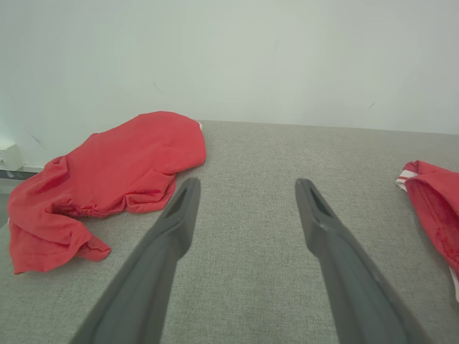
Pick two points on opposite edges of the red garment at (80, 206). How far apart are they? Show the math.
Physical span ≈ 29.5 cm
Edges: (12, 259), (192, 120)
Span in the image = sqrt((192 - 12)^2 + (259 - 120)^2) = 227 px
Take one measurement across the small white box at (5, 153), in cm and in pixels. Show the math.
Physical span ≈ 10.2 cm
Edges: (2, 141), (9, 170)
Span in the image = sqrt((9 - 2)^2 + (170 - 141)^2) = 30 px
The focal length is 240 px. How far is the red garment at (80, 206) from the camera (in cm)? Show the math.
Distance from the camera = focal length * physical span / span in the image = 240 * 29.5 / 227 = 31.2 cm
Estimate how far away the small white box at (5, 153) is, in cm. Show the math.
Distance from the camera = focal length * physical span / span in the image = 240 * 10.2 / 30 = 81.6 cm
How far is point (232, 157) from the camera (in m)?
0.350
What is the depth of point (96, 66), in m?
0.639
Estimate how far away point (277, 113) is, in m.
0.656
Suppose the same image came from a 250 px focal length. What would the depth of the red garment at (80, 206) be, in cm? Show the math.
Distance from the camera = focal length * physical span / span in the image = 250 * 29.5 / 227 = 32.5 cm
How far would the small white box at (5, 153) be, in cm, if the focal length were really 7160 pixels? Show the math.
Distance from the camera = focal length * physical span / span in the image = 7160 * 10.2 / 30 = 2434.4 cm
